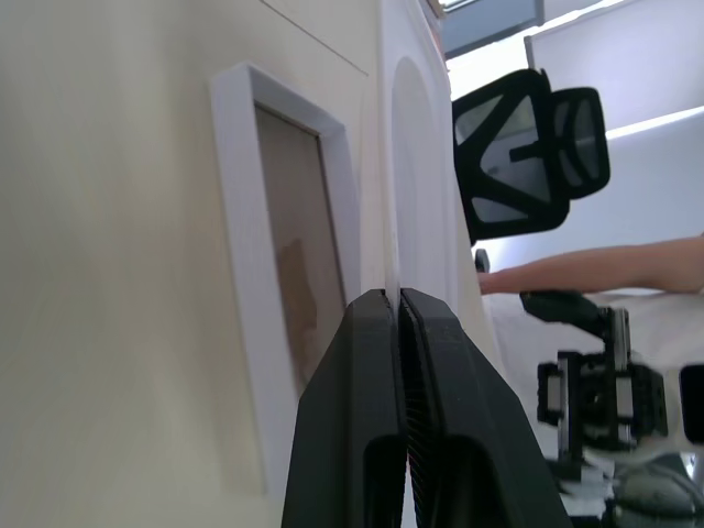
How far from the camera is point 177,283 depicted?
0.475ft

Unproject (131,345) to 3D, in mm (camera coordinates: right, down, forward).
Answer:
(-65, 23, 126)

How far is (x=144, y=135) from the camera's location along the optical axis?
0.14 m

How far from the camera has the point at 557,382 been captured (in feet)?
0.84

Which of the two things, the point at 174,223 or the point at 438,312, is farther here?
the point at 174,223

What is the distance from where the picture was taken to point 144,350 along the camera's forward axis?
0.13 metres

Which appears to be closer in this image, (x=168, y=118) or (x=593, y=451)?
(x=168, y=118)

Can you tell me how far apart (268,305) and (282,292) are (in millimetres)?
14

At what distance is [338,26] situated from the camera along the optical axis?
1.006 ft

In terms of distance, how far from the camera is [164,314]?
0.14 m

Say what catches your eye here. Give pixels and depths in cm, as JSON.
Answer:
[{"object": "office chair", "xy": [528, 144], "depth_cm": 125.5}]

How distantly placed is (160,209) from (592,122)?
132.9 cm

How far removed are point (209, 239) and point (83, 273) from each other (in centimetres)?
4.9

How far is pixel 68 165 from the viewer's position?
0.12 metres

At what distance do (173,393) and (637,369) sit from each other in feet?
0.77

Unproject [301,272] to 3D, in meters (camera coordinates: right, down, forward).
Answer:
(-0.025, 0.002, 0.208)

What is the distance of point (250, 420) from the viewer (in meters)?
0.16

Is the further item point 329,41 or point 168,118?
point 329,41
